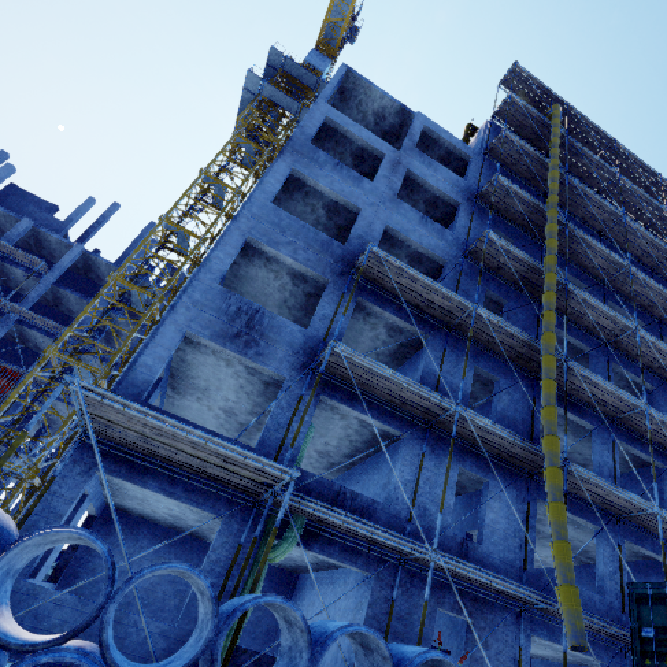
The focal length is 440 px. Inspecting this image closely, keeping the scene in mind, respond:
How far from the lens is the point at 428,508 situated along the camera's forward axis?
11981mm

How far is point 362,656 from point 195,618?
433 cm

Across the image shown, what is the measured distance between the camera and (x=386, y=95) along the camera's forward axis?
22152 mm

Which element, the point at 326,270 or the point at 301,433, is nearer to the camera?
the point at 301,433

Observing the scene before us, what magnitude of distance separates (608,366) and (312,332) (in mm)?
13525

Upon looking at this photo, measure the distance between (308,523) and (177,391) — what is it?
323 inches

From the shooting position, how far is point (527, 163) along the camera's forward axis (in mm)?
22237

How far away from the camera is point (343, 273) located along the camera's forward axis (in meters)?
15.2

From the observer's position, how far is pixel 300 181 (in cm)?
1772

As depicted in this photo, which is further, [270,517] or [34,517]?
[270,517]

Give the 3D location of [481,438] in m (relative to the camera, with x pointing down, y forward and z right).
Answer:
(3.26, 12.94, 4.58)

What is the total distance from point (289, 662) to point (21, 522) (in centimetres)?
609

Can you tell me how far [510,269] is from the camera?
17.6m

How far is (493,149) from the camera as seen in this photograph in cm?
2232

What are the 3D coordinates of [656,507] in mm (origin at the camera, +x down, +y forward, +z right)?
(5633, 12904, 10486)

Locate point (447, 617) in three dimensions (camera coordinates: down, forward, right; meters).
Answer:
(9.52, 13.74, 3.82)

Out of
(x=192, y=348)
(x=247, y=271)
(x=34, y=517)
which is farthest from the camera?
(x=247, y=271)

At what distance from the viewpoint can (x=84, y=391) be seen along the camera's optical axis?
7330 mm

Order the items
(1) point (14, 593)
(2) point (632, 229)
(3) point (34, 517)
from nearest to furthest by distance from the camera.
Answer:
1. (1) point (14, 593)
2. (3) point (34, 517)
3. (2) point (632, 229)

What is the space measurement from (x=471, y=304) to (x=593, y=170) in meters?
15.4

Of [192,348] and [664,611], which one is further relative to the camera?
[192,348]

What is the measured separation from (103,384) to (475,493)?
18119 mm

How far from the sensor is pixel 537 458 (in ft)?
42.1
